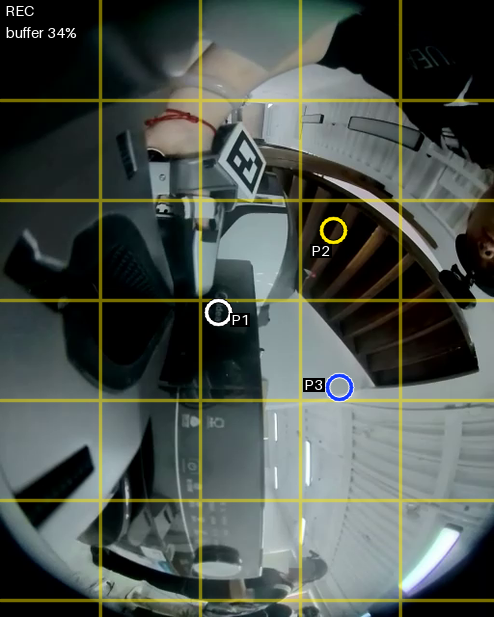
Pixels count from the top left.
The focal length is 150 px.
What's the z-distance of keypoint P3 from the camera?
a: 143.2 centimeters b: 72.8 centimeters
a
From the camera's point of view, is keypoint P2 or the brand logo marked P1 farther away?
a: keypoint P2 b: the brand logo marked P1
a
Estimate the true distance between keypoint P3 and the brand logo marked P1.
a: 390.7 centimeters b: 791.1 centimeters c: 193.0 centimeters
c
